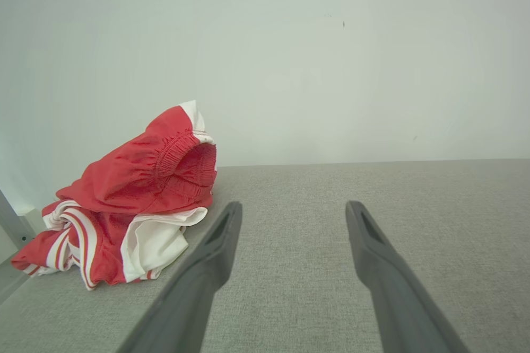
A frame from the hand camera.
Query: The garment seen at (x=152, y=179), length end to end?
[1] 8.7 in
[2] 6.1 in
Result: [1]
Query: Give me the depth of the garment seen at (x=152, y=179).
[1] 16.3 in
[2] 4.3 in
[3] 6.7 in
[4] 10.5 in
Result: [4]
